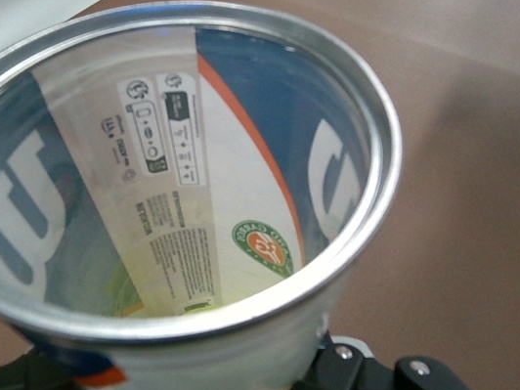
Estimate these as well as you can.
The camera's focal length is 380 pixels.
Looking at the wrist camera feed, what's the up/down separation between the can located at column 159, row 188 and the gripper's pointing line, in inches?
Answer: up 2.3
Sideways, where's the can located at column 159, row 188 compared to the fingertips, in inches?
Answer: left 0.8
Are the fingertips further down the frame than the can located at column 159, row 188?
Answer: yes
